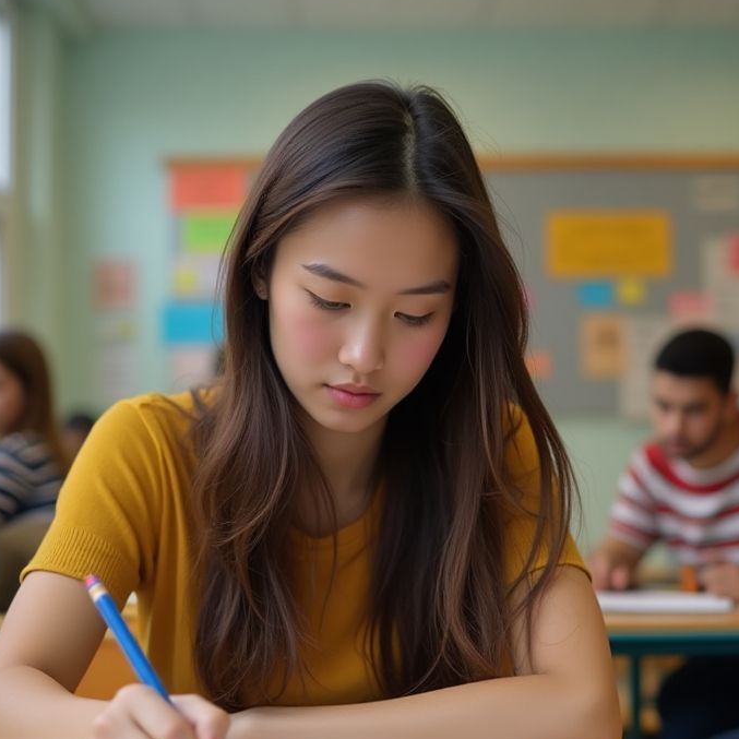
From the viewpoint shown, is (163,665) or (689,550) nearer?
(163,665)

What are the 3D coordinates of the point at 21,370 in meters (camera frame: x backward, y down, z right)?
(-3.79, 0.00, -1.04)

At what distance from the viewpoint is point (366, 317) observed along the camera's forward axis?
1195mm

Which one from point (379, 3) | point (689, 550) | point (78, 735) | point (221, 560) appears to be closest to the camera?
point (78, 735)

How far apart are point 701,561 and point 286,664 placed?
202 centimetres

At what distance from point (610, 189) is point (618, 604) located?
3.43m

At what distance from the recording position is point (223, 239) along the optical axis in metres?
5.59

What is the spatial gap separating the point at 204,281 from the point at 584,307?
65.8 inches

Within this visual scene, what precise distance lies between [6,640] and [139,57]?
491cm

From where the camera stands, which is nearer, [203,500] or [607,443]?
[203,500]

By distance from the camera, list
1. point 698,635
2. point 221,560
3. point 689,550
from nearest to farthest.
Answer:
point 221,560 → point 698,635 → point 689,550

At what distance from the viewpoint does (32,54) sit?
5.43 m

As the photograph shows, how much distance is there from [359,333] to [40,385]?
2.79 metres

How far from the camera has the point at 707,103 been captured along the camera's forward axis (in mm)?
5737

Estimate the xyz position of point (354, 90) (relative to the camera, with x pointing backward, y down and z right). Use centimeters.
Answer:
(-131, -28, -2)

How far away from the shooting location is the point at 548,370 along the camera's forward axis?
5.59 meters

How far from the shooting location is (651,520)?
10.4 feet

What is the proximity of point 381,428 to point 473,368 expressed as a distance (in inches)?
5.5

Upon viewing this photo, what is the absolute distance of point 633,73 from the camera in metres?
5.75

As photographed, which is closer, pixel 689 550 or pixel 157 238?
pixel 689 550

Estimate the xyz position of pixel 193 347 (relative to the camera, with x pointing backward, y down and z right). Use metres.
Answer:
(-5.62, -0.10, -0.77)

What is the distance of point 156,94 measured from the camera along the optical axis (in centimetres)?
570

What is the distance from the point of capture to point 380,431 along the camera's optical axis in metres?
1.45
